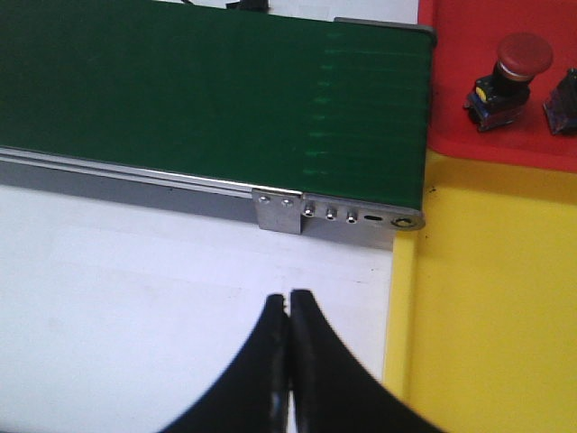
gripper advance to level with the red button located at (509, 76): 9.2 in.
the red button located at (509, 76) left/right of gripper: Right.
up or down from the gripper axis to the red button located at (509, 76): Up.
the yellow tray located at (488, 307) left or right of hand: Right.
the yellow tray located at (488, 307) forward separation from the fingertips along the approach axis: 6.9 in.
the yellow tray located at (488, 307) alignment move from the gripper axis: Right by 5.5 in, down by 4.2 in.
